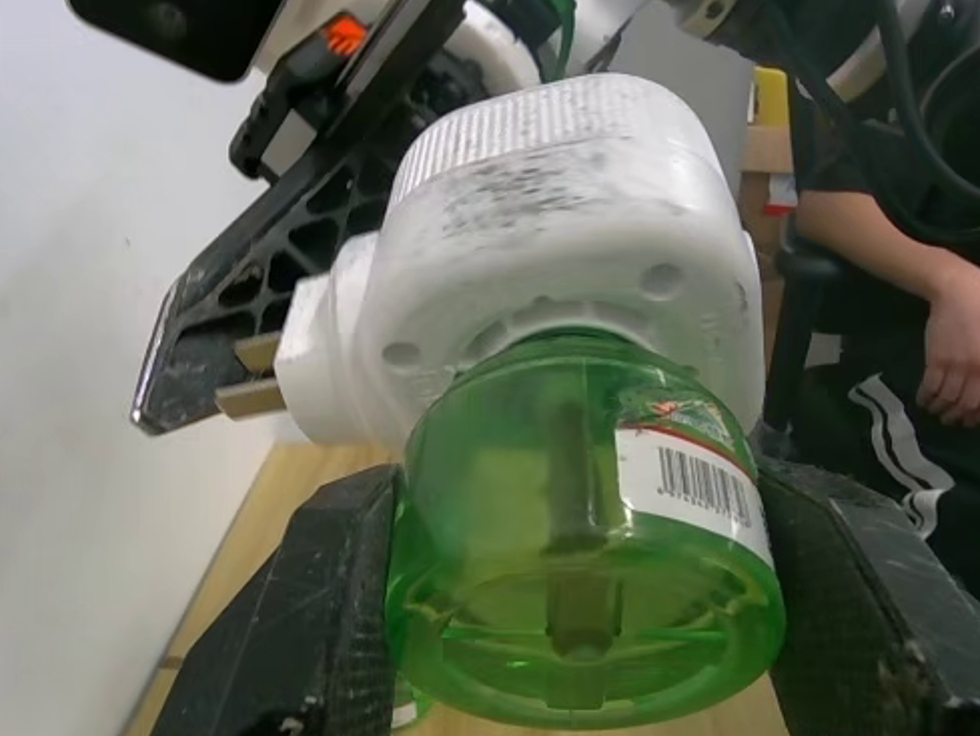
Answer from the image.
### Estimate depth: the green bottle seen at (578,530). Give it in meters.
0.068

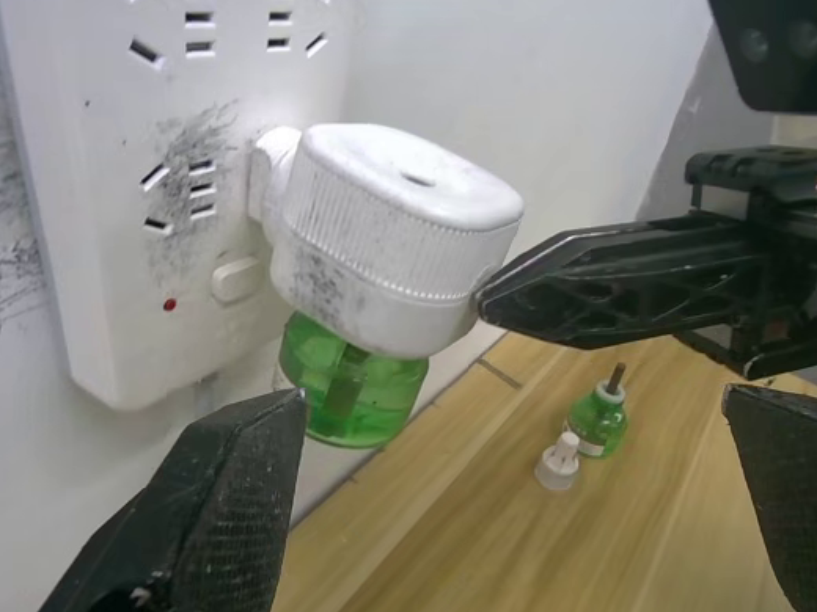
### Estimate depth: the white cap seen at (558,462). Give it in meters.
0.423

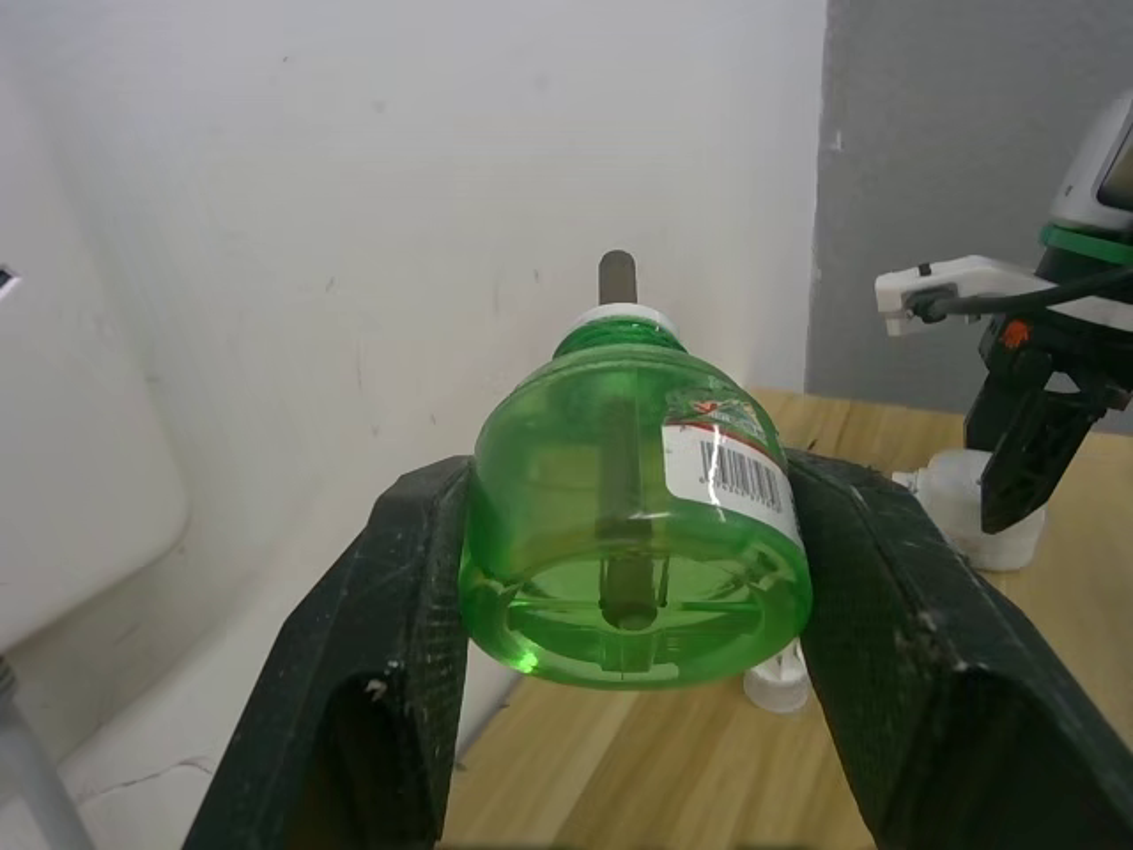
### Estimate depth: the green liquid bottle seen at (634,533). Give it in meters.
0.071

